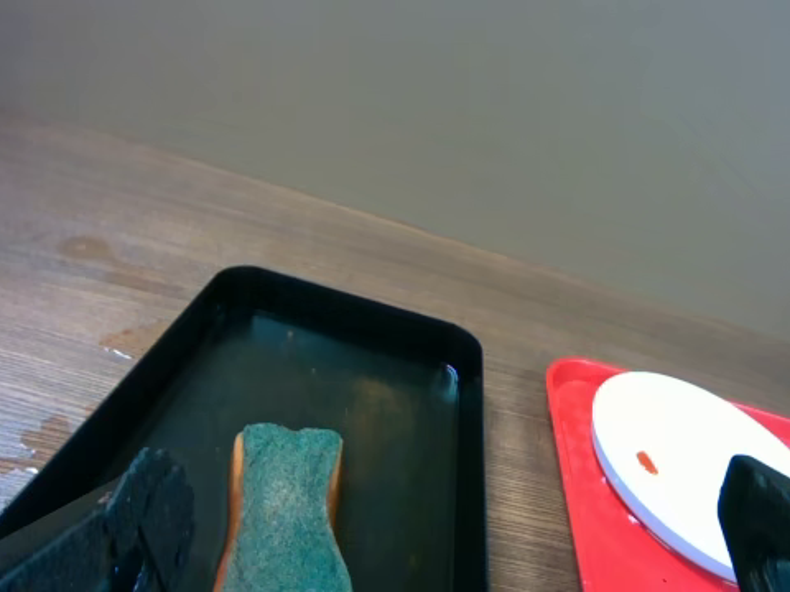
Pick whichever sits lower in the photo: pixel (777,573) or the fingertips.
Pixel (777,573).
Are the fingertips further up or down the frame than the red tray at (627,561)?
Up.
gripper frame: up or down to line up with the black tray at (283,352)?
Down.
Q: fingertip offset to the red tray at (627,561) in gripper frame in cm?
Right: 9.9cm, down: 20.0cm, forward: 13.8cm.
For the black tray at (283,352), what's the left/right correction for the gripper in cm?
Left: 11.7cm.
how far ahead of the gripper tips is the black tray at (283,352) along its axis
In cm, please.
Approximately 23.7cm.
